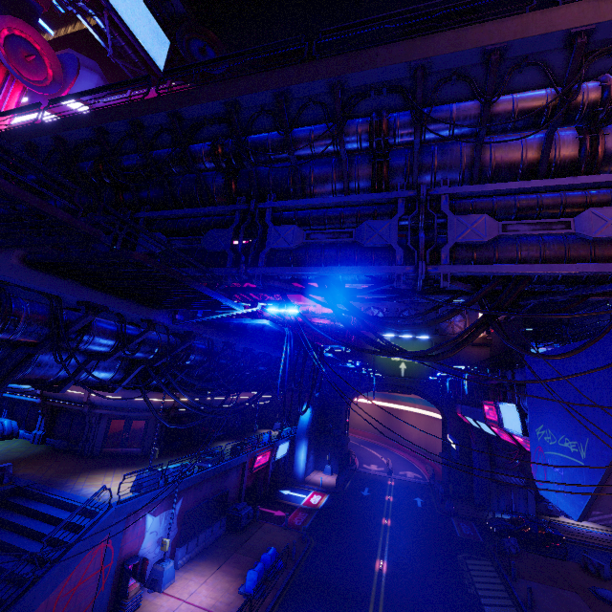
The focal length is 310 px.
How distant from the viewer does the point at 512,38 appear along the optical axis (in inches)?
254

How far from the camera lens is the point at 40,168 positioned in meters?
4.92

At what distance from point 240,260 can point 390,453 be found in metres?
57.7

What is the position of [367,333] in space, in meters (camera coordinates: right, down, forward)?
(8.60, 3.80, 42.69)

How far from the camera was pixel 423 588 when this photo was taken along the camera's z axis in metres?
18.4

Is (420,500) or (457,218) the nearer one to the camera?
(457,218)

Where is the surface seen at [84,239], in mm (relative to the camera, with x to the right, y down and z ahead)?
(-2536, -761, 3506)

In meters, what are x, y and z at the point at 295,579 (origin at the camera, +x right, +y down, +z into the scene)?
(-0.64, 16.00, 17.88)

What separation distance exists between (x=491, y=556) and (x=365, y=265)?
90.5 ft

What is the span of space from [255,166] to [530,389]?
1597 centimetres

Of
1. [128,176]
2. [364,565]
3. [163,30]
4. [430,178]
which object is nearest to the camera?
[430,178]

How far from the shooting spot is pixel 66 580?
1190 centimetres

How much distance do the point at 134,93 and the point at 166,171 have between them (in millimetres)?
29241

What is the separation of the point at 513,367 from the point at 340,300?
3013 cm

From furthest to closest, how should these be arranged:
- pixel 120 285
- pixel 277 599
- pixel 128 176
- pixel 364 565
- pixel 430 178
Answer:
pixel 364 565
pixel 277 599
pixel 128 176
pixel 430 178
pixel 120 285

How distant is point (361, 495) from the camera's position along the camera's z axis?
32.9 meters

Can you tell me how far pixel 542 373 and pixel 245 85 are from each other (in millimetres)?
16015

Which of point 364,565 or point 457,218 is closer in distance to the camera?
point 457,218

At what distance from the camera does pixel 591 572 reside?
71.5 feet

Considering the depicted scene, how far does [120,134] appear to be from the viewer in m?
10.4

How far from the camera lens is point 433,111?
25.4 ft

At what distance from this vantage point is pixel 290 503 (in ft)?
94.5
